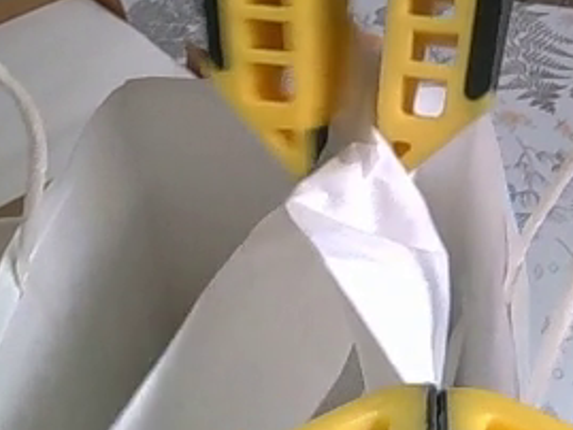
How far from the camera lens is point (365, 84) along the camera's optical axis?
0.21 metres

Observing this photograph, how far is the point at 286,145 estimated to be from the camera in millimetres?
208

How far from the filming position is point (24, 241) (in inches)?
8.87

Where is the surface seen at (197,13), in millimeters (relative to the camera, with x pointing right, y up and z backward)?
(-78, 179, -743)

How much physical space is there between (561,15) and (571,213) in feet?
0.80

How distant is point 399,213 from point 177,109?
115 millimetres

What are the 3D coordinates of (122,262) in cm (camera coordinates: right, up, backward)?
(-5.2, -1.5, -28.3)

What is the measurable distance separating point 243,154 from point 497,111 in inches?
16.29

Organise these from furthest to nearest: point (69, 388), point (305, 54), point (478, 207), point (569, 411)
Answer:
point (569, 411), point (69, 388), point (478, 207), point (305, 54)

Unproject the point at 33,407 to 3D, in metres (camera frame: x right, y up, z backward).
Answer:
(-0.065, -0.050, -0.236)

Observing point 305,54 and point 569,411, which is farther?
point 569,411

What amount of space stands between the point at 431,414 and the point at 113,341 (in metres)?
0.22

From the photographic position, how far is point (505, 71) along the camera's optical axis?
67.5 centimetres

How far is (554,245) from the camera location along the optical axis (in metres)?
0.55

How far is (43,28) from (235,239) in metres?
0.43

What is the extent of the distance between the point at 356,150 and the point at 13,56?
1.723 ft

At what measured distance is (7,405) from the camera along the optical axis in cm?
22.2

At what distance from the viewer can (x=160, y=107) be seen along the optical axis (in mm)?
265

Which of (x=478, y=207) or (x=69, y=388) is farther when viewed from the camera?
(x=69, y=388)

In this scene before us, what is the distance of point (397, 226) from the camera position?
0.17 meters

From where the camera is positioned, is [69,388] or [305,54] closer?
[305,54]

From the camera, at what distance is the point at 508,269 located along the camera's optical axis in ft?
0.73

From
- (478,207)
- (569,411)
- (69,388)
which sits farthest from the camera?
(569,411)
